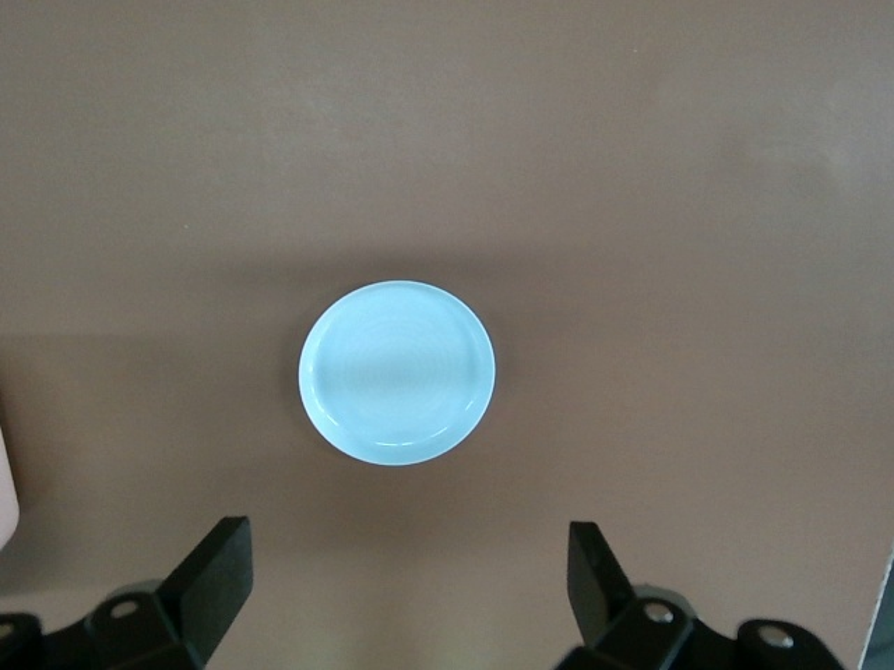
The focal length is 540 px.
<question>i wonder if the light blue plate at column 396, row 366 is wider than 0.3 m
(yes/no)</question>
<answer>No.</answer>
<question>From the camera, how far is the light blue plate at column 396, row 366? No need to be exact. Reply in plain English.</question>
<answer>The distance between the lens and the light blue plate at column 396, row 366 is 21 in.</answer>
